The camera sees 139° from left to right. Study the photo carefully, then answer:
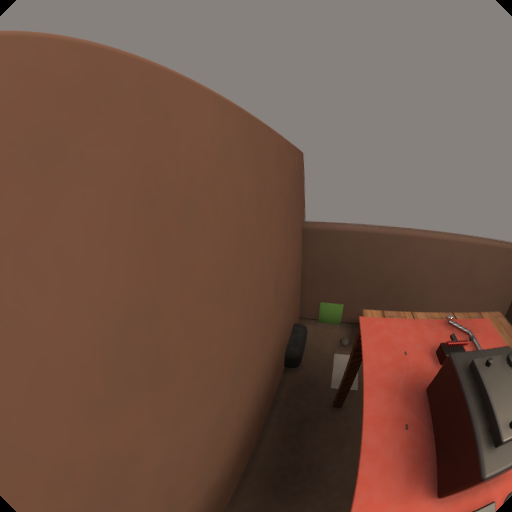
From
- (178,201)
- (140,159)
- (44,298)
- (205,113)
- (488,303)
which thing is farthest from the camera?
(488,303)

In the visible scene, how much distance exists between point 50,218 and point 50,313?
3.42 inches

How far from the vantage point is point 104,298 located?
0.19 metres

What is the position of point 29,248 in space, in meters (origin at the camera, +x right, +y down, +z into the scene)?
(-0.192, -0.006, 0.105)

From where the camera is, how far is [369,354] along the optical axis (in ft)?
1.95

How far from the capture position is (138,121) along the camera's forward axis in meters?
0.20

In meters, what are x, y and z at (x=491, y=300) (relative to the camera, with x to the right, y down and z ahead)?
(2.432, 0.460, 1.155)

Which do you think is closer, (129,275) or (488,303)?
(129,275)

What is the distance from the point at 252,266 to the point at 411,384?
0.64 metres

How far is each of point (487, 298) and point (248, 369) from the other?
243.1cm

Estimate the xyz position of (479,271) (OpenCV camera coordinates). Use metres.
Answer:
(2.068, 0.143, 1.161)

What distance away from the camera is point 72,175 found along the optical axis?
13.8 centimetres

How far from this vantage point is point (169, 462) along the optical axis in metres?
0.25

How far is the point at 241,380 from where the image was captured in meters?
0.60

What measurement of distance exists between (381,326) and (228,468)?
83.9 cm

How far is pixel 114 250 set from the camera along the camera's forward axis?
200 mm

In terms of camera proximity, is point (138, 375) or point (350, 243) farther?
point (350, 243)

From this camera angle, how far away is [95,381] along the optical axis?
0.16 m

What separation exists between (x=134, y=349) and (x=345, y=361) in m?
1.64

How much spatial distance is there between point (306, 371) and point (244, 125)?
1.57 meters

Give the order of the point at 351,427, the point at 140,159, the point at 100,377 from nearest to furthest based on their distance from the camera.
the point at 100,377
the point at 140,159
the point at 351,427

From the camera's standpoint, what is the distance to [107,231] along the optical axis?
18.9 centimetres

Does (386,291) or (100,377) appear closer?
(100,377)
